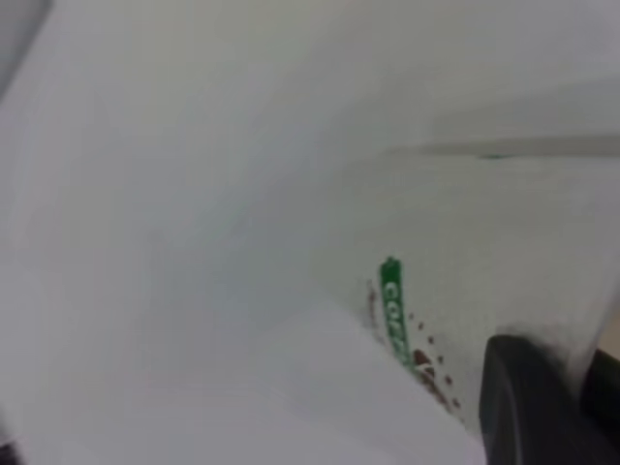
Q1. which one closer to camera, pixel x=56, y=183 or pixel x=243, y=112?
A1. Pixel x=243, y=112

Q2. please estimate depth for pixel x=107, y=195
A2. Approximately 371 mm

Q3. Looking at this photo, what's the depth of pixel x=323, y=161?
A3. Approximately 266 mm

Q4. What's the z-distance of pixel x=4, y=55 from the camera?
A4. Approximately 405 mm

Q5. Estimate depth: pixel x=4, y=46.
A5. Approximately 401 mm

